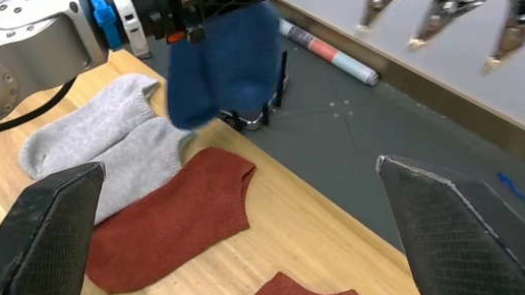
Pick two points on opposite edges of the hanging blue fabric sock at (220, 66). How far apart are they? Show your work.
Physical size ~ 10.7 cm
Endpoints: (168, 77), (280, 55)
Size in pixels = sqrt((280 - 168)**2 + (77 - 55)**2) = 114 px
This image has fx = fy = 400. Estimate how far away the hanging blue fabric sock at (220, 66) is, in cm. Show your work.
Distance = focal length * physical size / size in pixels = 400 * 10.7 / 114 = 37.5 cm
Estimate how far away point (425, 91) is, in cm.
109.8
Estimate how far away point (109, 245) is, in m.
0.367
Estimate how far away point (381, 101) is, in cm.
114.3
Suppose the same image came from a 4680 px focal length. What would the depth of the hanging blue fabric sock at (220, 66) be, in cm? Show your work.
Distance = focal length * physical size / size in pixels = 4680 * 10.7 / 114 = 439.3 cm
